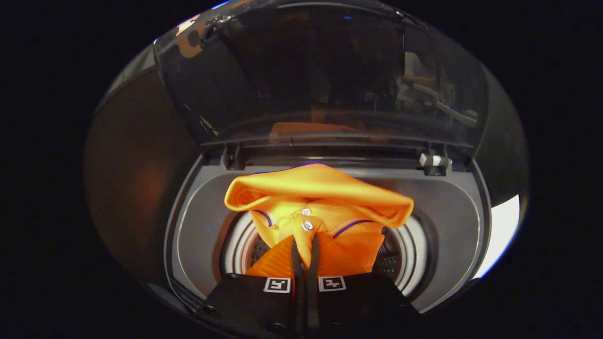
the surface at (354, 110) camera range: 16.3 cm
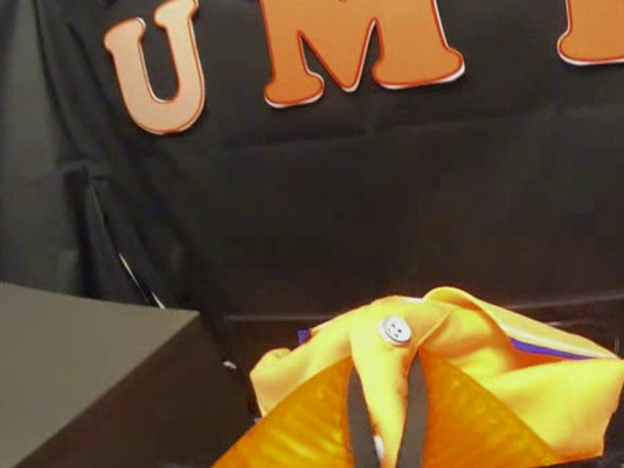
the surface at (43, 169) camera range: 101.7 cm
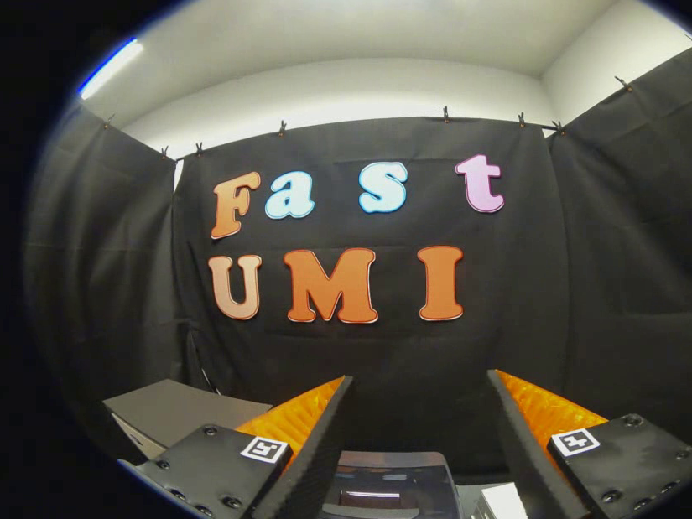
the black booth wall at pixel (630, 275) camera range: 54.6 cm
